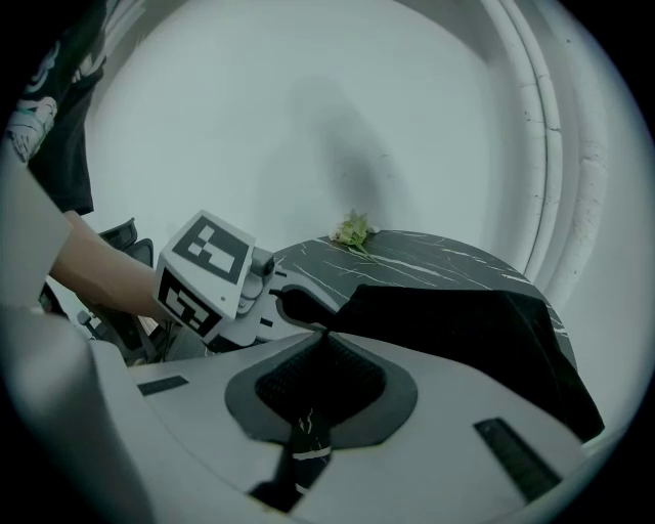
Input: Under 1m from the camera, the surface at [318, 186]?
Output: Yes
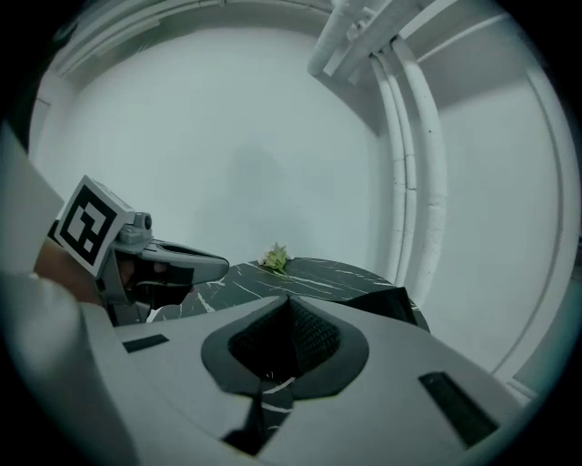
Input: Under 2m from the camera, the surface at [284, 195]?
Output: Yes
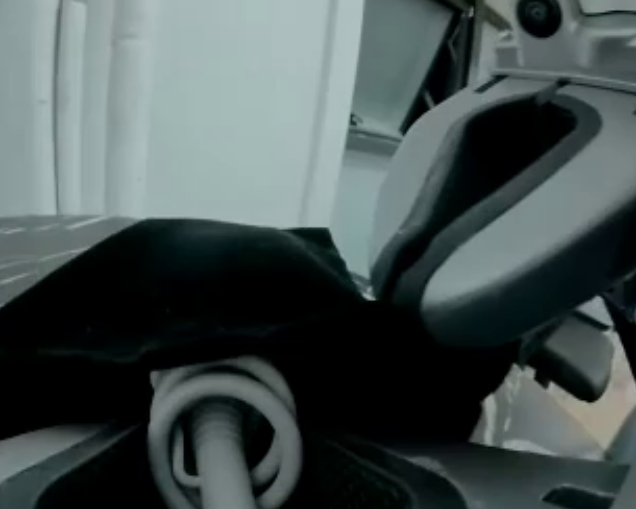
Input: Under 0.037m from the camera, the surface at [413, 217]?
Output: No
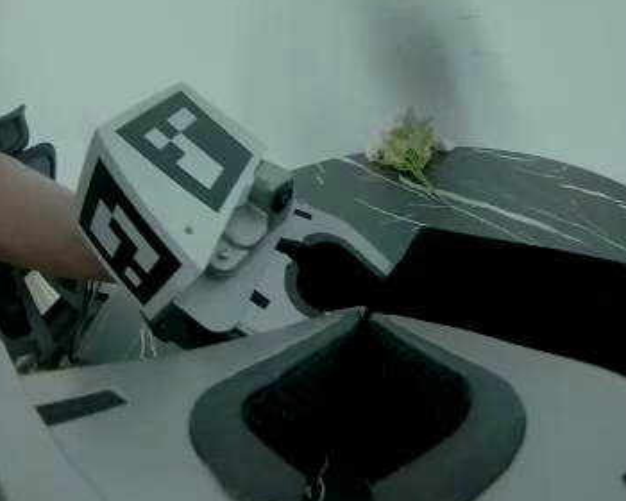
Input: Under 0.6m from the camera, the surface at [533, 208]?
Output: Yes
